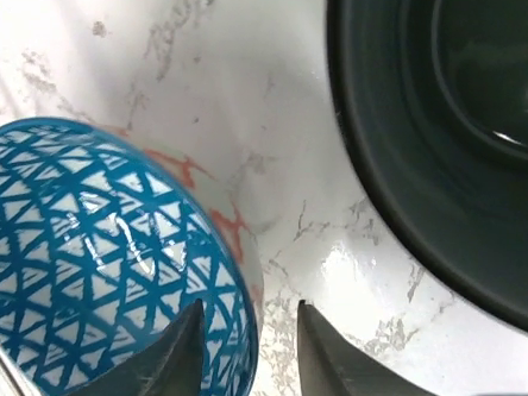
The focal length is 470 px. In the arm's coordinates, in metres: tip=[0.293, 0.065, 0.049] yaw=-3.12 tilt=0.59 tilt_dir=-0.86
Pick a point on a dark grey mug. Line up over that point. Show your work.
Dark grey mug: at (497, 118)
Going straight down, the gripper lands at: (291, 264)
Error right in the picture ≈ 0.062 m
Error up in the picture ≈ 0.060 m
Picture right, in the arm's axes = (cos(yaw), sin(yaw)) = (cos(-3.12), sin(-3.12)) = (-1.000, -0.022)
Picture up, in the arm's axes = (-sin(yaw), cos(yaw)) = (0.022, -1.000)
Move = error right · picture right + error up · picture up = 0.062 · (-1.000, -0.022) + 0.060 · (0.022, -1.000) = (-0.061, -0.061) m
Target = tip + move = (0.293, 0.065) + (-0.061, -0.061) = (0.232, 0.004) m
Distance to move = √((-0.061)² + (-0.061)²) = 0.086 m
Lined up already (within 0.02 m)? 0.086 ≥ 0.02, so no
